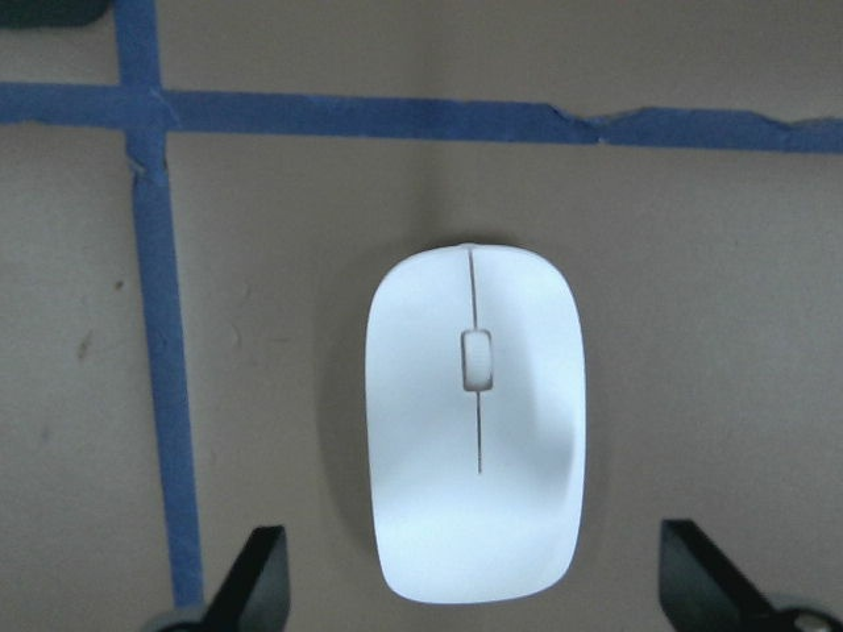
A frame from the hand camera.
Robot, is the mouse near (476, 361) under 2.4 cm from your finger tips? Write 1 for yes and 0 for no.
0

